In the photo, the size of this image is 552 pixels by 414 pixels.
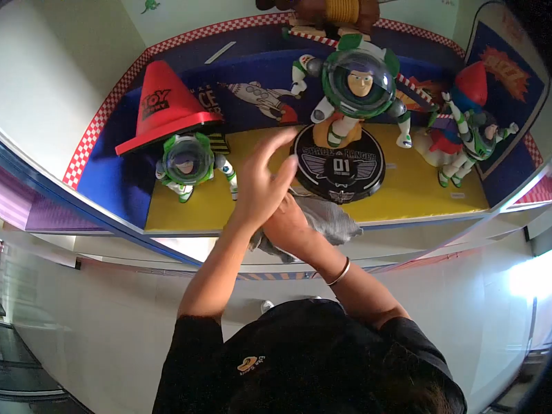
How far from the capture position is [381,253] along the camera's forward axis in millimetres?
837

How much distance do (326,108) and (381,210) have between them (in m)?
0.22

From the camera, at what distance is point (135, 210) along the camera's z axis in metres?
0.41

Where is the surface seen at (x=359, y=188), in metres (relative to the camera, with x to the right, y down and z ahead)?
(0.162, -0.036, 0.388)

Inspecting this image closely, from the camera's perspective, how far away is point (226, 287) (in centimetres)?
31.5

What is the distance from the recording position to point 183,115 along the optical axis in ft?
0.80

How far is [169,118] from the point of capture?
0.24m

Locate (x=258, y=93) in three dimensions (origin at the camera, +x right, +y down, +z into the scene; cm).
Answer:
(-3.0, -23.3, 39.3)

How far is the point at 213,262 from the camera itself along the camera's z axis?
0.988ft

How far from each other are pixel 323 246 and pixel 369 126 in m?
0.30

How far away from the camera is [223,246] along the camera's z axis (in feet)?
0.96

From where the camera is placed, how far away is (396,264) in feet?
3.27

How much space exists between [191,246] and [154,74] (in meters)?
0.52

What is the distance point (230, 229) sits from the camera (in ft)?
0.93

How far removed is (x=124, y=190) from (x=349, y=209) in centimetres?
46.1

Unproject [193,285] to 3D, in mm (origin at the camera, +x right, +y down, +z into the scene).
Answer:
(-132, 129, 314)
